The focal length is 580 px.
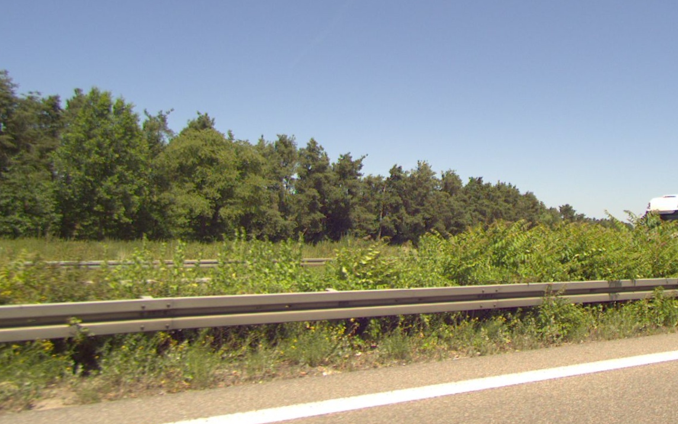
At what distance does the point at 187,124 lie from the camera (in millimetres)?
78732

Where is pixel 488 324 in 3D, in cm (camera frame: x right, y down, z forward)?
(192, 139, 729)

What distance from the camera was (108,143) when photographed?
58990 mm

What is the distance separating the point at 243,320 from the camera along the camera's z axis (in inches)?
239

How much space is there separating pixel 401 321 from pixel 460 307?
88 cm

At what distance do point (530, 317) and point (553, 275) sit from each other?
2.41 feet

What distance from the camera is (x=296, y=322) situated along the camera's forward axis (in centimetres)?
658

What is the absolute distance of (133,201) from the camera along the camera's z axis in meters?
60.1

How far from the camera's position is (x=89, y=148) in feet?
189

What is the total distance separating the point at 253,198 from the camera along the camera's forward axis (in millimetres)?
63894

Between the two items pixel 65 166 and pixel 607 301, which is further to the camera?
pixel 65 166

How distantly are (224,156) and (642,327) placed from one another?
189 ft

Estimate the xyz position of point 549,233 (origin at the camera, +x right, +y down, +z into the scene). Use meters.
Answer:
(3.34, 0.33, 8.93)

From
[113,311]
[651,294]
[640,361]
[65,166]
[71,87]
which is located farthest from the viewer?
[71,87]

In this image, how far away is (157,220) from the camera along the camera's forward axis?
66392 millimetres

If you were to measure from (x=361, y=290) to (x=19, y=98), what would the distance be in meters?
66.2

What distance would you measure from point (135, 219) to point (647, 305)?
205 feet

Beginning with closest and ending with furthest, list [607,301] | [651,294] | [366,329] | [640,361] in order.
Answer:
[640,361] → [366,329] → [607,301] → [651,294]

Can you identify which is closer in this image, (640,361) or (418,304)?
(640,361)

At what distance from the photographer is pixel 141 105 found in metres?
74.9

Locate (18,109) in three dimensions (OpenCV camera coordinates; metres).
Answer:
(-30.66, -9.46, 60.39)

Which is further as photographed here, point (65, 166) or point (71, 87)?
point (71, 87)

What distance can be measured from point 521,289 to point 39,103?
6439cm
